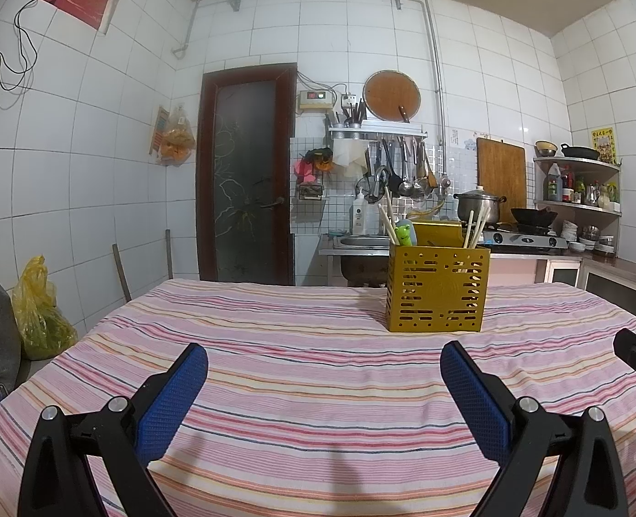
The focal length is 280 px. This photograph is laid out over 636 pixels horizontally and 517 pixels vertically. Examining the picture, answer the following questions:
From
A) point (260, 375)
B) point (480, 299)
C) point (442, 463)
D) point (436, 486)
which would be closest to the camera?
point (436, 486)

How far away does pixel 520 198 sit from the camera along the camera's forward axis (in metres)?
1.61

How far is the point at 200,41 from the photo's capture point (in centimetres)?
150.0

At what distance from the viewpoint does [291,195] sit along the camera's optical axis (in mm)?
1696

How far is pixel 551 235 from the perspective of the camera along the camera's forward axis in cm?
125.2

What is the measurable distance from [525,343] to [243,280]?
1.73m

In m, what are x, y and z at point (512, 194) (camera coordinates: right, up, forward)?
(1.364, 0.458, 1.612)

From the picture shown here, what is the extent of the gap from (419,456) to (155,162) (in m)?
1.95

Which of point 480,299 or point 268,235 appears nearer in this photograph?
point 480,299

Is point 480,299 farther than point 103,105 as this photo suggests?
No

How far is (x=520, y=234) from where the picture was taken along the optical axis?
3.929 ft

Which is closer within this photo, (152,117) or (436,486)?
(436,486)

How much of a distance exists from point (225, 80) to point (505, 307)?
6.507 feet

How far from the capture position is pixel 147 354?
298mm

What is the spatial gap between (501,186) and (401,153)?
0.78m

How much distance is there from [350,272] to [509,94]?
1.84 metres

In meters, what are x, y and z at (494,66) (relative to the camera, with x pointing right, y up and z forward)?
(1.323, 1.474, 1.461)

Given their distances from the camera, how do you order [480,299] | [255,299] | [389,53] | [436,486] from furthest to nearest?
[389,53], [255,299], [480,299], [436,486]

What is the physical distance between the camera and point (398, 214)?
1.65 m

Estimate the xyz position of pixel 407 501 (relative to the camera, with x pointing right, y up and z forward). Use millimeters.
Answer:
(59, -161, 129)

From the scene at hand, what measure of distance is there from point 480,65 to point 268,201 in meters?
1.86

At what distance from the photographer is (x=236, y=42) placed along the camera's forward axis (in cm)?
151.2

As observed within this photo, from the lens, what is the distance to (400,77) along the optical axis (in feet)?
4.96
